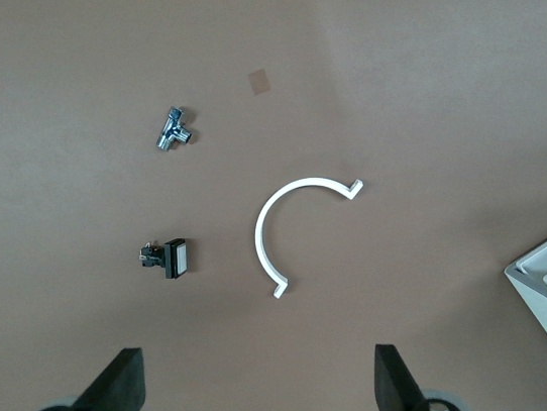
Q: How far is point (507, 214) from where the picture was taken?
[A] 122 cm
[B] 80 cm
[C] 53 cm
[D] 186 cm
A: C
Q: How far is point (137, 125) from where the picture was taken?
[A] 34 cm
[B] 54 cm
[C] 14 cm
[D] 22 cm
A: B
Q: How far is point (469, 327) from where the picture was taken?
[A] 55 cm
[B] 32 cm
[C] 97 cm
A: A
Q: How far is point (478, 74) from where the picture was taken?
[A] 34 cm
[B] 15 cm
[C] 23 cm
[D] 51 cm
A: D
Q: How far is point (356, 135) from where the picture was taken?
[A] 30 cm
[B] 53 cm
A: B
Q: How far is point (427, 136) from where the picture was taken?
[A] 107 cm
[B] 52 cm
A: B
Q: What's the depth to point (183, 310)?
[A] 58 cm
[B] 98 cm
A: A
